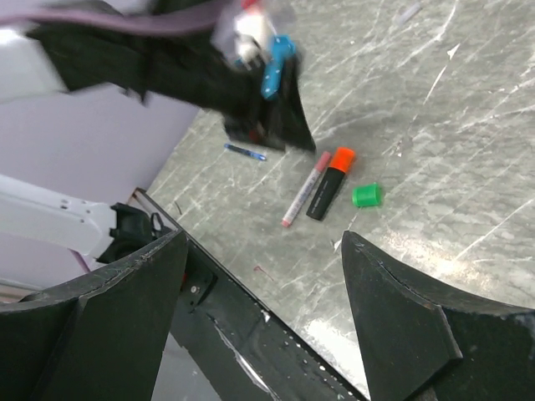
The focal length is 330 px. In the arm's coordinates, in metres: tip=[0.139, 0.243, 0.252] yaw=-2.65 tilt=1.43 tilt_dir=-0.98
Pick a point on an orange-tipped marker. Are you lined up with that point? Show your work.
Orange-tipped marker: at (344, 158)
Going straight down, the gripper lands at: (417, 320)
Gap right in the image ≈ -0.049 m
Gap up in the image ≈ 0.210 m
Image right, in the arm's axes = (cos(yaw), sin(yaw)) = (cos(-2.65), sin(-2.65)) = (-0.882, -0.472)
Image up, in the arm's axes = (-sin(yaw), cos(yaw)) = (0.472, -0.882)
Move = gap right × image right + gap up × image up = -0.049 × (-0.882, -0.472) + 0.210 × (0.472, -0.882) = (0.142, -0.162) m
New position = tip + move = (0.139, 0.243) + (0.142, -0.162) = (0.281, 0.081) m
Distance to move = √(0.142² + (-0.162)²) = 0.215 m
Lined up (within 0.02 m)? 0.215 ≥ 0.02, so no
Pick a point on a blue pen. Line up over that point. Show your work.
Blue pen: at (259, 156)
Going straight down, the gripper lands at: (417, 320)
Gap right in the image ≈ -0.204 m
Gap up in the image ≈ 0.287 m
Image right, in the arm's axes = (cos(yaw), sin(yaw)) = (cos(-2.65), sin(-2.65)) = (-0.882, -0.472)
Image up, in the arm's axes = (-sin(yaw), cos(yaw)) = (0.472, -0.882)
Move = gap right × image right + gap up × image up = -0.204 × (-0.882, -0.472) + 0.287 × (0.472, -0.882) = (0.315, -0.157) m
New position = tip + move = (0.139, 0.243) + (0.315, -0.157) = (0.454, 0.086) m
Distance to move = √(0.315² + (-0.157)²) = 0.352 m
Lined up to begin with (within 0.02 m)? 0.352 ≥ 0.02, so no
